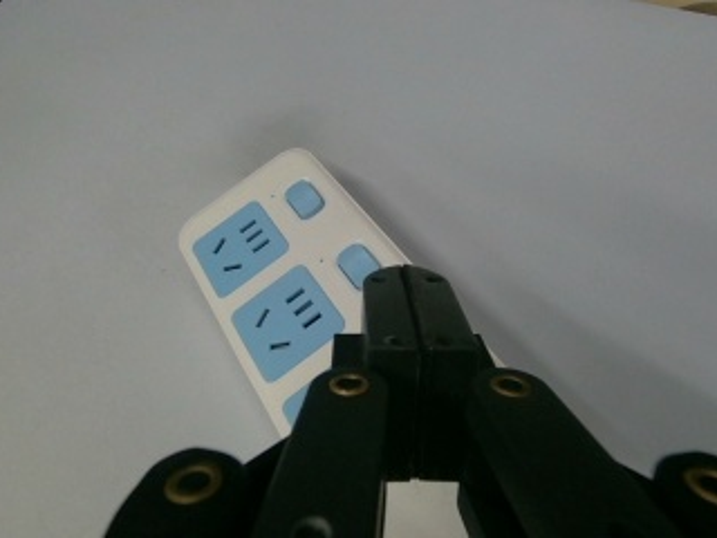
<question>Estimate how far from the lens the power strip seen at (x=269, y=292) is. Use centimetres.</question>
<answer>18.2 centimetres.</answer>
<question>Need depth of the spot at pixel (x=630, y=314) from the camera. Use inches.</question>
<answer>6.7 inches.</answer>
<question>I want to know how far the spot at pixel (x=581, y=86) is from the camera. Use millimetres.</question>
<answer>221 millimetres.</answer>
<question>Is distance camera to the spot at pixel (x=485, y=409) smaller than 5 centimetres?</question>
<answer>No.</answer>
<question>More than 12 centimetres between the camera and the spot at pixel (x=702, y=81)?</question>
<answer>Yes.</answer>
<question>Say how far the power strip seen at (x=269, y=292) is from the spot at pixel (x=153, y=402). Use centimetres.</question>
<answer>7.8 centimetres.</answer>
